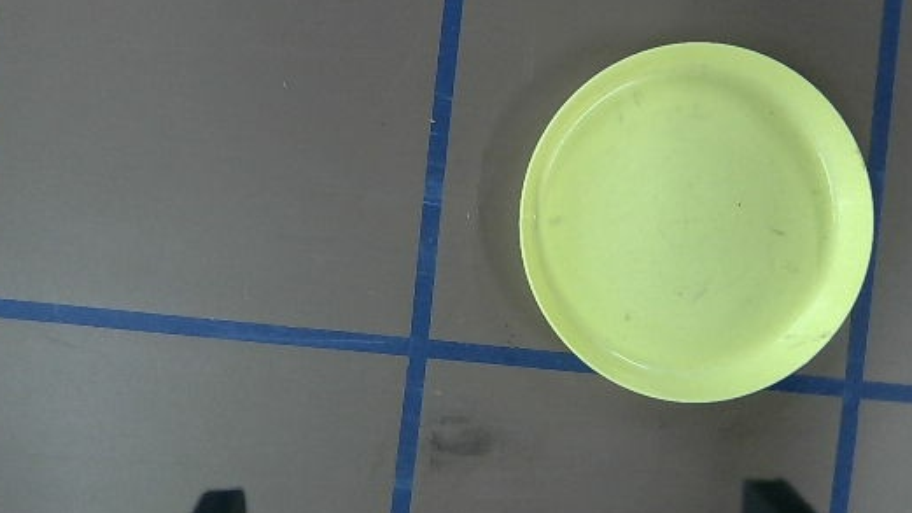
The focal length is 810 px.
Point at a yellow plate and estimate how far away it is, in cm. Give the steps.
Pixel: (699, 221)
Edge pixels: (695, 42), (695, 403)
Span in pixels = 403 - 42 = 361 px
Physical span: about 18.6 cm
Depth = focal length * physical span / span in pixels = 810 * 18.6 / 361 = 41.7 cm
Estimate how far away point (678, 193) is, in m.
0.427
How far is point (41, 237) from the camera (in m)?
0.417
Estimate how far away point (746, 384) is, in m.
0.421
